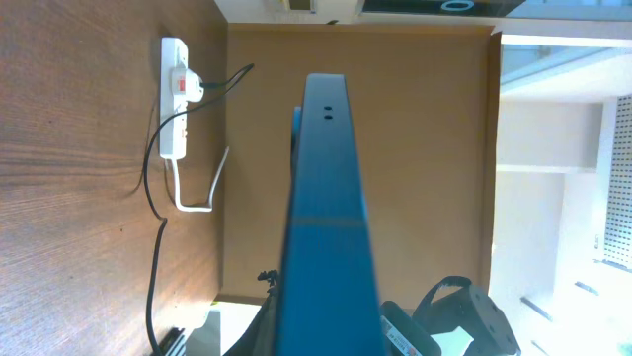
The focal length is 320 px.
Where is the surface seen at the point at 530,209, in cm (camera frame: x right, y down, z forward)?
(134.5, 19.3, 200.0)

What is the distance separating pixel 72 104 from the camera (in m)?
0.348

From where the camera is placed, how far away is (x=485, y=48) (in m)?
0.919

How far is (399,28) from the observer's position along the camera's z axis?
0.928m

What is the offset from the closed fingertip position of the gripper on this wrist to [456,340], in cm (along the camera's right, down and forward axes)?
(11.0, 9.3, 15.3)

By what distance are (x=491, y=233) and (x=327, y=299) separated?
40.02 inches

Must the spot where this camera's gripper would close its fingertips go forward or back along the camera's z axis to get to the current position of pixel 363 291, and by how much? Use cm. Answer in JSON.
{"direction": "back", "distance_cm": 3.8}

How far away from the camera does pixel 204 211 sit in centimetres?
76.0

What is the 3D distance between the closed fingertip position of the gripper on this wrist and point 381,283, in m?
0.911

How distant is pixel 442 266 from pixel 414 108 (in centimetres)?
47.2

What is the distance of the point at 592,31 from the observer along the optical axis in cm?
95.4

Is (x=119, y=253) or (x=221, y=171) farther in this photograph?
(x=221, y=171)

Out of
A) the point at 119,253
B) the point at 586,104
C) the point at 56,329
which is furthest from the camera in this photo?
the point at 586,104

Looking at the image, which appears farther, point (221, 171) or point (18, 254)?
point (221, 171)

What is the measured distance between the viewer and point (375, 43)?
929 mm

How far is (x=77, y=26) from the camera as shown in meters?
0.351

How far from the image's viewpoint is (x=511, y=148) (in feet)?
6.485

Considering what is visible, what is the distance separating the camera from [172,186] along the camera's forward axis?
0.604 metres

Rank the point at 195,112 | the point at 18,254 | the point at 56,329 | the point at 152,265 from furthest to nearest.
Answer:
1. the point at 195,112
2. the point at 152,265
3. the point at 56,329
4. the point at 18,254

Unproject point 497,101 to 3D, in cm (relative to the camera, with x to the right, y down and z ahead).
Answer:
(50.9, -21.7, 89.9)

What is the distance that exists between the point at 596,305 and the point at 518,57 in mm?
1513

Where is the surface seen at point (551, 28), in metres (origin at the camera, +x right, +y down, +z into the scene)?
(0.700, -0.448, 0.946)

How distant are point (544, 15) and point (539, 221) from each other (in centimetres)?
150.4

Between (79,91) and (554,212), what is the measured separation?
2421 millimetres

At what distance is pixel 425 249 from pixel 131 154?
796 millimetres

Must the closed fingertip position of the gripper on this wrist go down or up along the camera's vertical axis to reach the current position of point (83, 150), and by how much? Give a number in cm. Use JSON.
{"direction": "up", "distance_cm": 6.6}

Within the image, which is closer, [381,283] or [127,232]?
[127,232]
